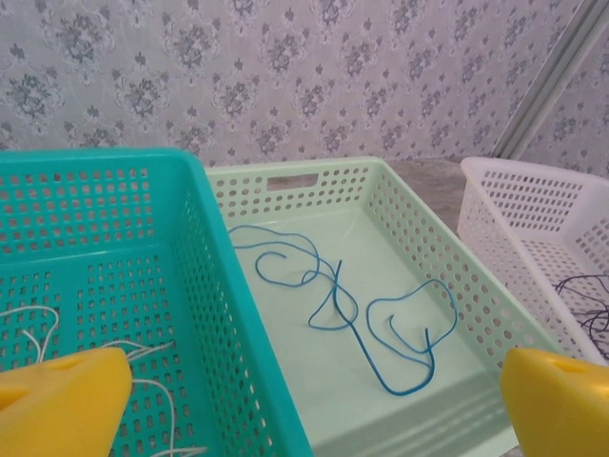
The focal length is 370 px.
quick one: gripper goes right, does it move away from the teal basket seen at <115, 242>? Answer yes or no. yes
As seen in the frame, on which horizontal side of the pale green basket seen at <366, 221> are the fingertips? left
